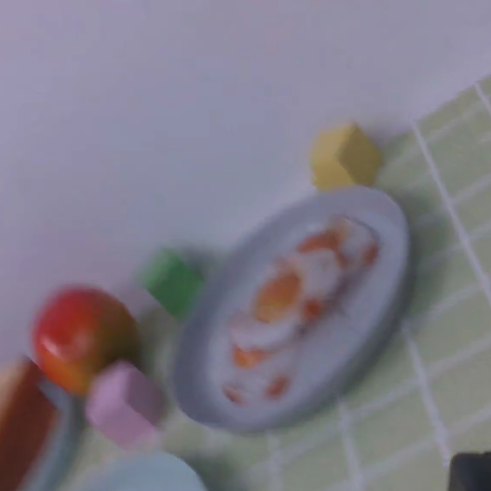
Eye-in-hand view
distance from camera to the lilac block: 516 mm
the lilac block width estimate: 58 mm
